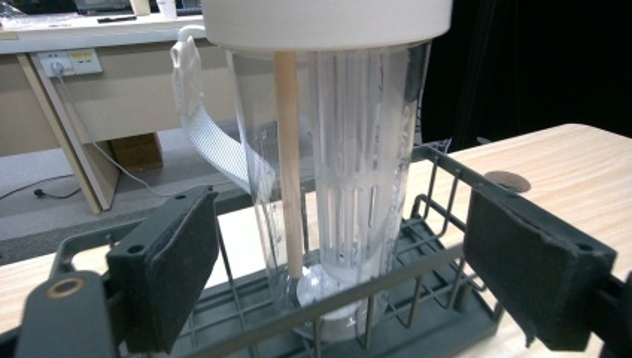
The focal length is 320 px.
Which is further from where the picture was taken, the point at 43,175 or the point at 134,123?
the point at 43,175

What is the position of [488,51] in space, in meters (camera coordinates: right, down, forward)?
(0.662, -0.492, 1.237)

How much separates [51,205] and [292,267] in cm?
187.6

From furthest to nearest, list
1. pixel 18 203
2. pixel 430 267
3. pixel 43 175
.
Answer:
pixel 43 175
pixel 18 203
pixel 430 267

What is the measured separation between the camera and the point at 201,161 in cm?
189.6

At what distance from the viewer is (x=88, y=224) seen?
140.1 cm

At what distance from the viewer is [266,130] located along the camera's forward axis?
115 millimetres

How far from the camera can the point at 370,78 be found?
0.101m

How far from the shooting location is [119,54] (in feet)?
3.985

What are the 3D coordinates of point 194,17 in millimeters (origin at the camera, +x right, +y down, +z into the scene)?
(-513, -684, 1356)

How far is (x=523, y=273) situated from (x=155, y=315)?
0.271 feet

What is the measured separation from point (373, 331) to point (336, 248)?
4.01 inches

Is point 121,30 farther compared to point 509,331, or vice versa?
point 121,30

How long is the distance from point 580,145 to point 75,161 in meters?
1.631

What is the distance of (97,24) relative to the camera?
119.5 cm

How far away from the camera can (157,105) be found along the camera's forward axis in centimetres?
136.1

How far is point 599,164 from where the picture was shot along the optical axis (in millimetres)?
419

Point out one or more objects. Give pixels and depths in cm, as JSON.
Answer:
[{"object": "pale wooden stick", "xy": [288, 163], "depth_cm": 11.6}, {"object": "white strap", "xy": [212, 140], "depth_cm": 16.1}]
